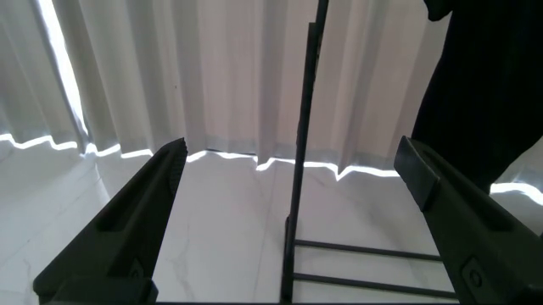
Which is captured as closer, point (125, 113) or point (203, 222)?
point (203, 222)

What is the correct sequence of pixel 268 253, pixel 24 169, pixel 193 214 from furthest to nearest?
pixel 24 169, pixel 193 214, pixel 268 253

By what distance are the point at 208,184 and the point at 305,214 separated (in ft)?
1.532

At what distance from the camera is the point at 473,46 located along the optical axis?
0.593 metres

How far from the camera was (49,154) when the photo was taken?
4.512 ft

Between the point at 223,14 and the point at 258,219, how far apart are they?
2.855ft

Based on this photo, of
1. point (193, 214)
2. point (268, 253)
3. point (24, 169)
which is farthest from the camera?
point (24, 169)

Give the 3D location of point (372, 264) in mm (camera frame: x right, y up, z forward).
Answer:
(350, -379, 935)

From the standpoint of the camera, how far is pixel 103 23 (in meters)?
1.157

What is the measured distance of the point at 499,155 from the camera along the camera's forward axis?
60.9 centimetres

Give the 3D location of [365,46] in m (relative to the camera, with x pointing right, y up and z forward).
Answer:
(0.404, 0.459, 1.157)

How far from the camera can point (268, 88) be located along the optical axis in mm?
1296

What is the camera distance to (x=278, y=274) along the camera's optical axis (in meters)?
0.880

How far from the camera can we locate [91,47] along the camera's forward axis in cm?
121.3

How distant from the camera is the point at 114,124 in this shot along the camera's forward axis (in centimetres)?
135.5

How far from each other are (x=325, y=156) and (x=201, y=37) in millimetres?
845

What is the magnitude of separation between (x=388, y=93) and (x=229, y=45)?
0.762 meters

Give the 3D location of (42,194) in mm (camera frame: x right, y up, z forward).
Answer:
(-943, -167, 1127)

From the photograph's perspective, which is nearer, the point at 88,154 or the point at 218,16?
the point at 218,16

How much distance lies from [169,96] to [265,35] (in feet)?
1.820

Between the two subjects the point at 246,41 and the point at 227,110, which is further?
the point at 227,110

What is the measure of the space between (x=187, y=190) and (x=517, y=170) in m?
1.655

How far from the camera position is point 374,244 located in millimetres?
1020
